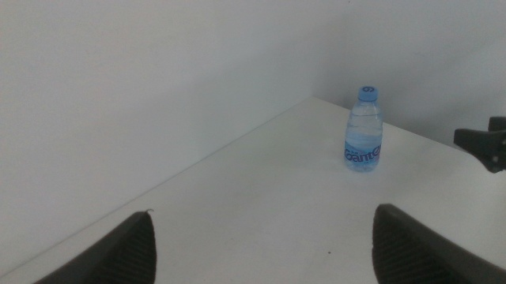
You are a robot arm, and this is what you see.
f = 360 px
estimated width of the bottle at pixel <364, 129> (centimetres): 6.0
